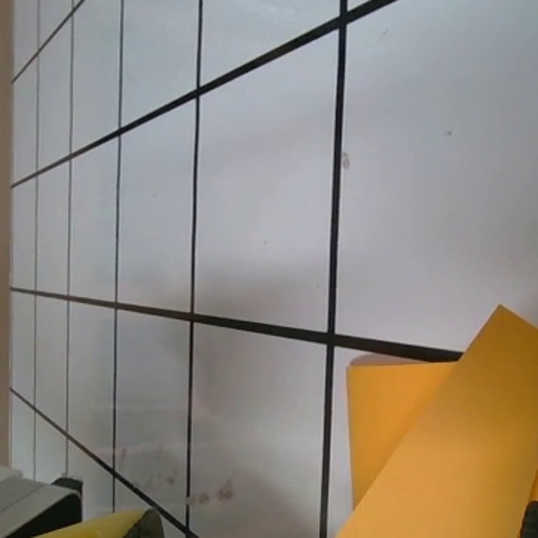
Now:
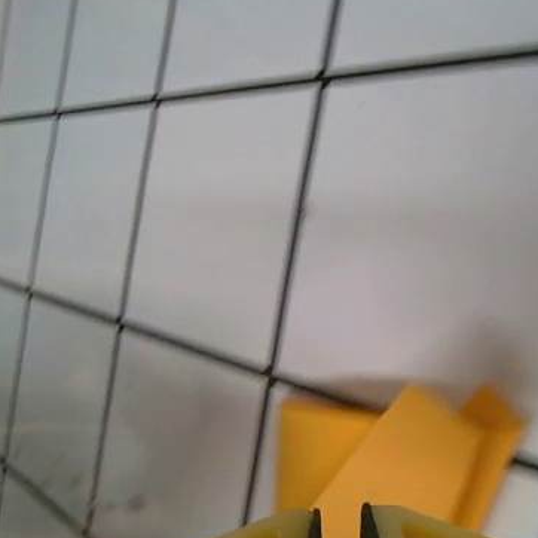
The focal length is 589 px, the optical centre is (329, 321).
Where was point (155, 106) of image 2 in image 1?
[197, 98]
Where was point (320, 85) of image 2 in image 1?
[340, 28]
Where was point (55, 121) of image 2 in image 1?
[118, 139]
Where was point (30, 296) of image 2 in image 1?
[117, 309]
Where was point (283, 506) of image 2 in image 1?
[360, 468]
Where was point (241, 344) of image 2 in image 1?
[300, 312]
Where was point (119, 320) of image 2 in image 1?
[191, 313]
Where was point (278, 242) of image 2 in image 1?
[322, 201]
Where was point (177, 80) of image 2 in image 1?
[212, 72]
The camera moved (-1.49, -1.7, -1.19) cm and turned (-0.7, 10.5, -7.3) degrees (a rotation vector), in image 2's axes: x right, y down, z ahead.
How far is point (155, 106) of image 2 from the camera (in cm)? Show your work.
Match in image 1: (197, 98)
Lens distortion: small
Without the rotation = (197, 98) rotated by (0.7, -10.5, 7.3) degrees = (109, 54)
Disparity in y = 54 - 106 = -52 px
Pixels from centre = 54 - 321 = -267 px
Depth = (focal length * move down - pixels from centre * move ahead) / disparity = (589 * (-1.7) - (-267) * (-1.19)) / (-52) = (-1001.3 - 317.73) / (-52) = -1319.03 / (-52) = 25.4 cm
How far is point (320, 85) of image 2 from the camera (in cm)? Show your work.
Match in image 1: (340, 28)
Lens distortion: small
Without the rotation = (340, 28) rotated by (0.7, -10.5, 7.3) degrees = (270, 14)
Disparity in y = 14 - 85 = -71 px
Pixels from centre = 14 - 321 = -307 px
Depth = (focal length * move down - pixels from centre * move ahead) / disparity = (589 * (-1.7) - (-307) * (-1.19)) / (-71) = (-1001.3 - 365.33) / (-71) = -1366.63 / (-71) = 19.2 cm
